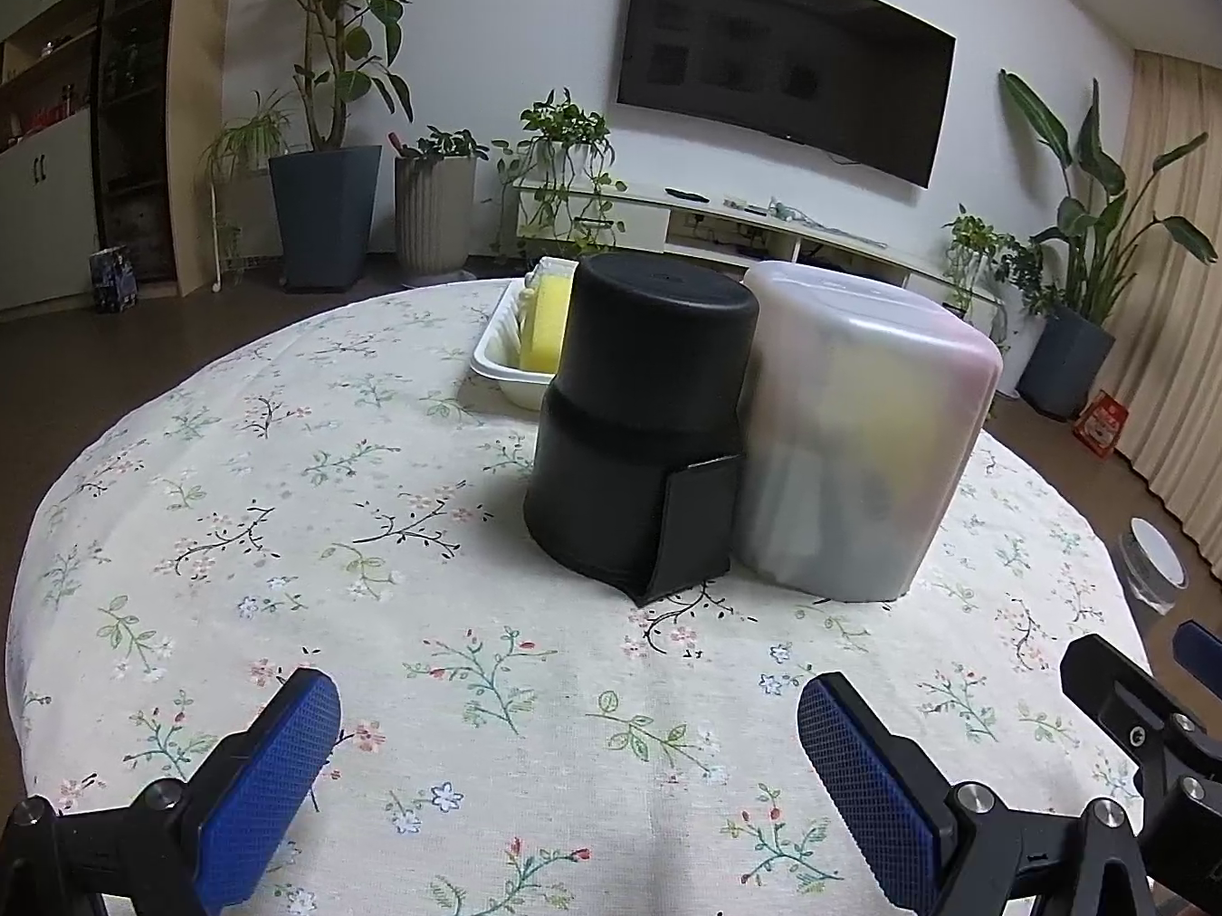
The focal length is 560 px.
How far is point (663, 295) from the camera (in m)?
0.166
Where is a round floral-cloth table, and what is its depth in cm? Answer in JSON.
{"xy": [426, 592], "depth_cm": 20.9}
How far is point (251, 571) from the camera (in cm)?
20.2
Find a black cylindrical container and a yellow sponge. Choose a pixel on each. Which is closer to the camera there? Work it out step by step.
Black cylindrical container: at (644, 429), depth ≈ 18.9 cm
Yellow sponge: at (546, 325), depth ≈ 30.2 cm
Depths: 18.9 < 30.2
Closer: black cylindrical container
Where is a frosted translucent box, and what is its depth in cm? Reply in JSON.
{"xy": [861, 438], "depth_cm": 18.2}
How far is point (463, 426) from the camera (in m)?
0.301
